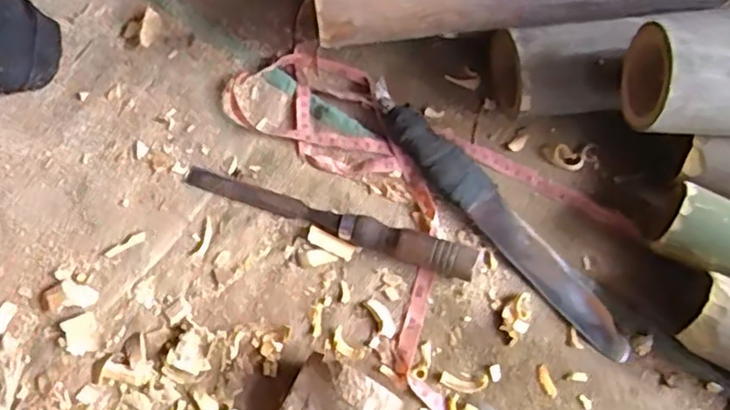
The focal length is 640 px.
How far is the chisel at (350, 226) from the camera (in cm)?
49.3
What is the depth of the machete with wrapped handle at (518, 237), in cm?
49.7
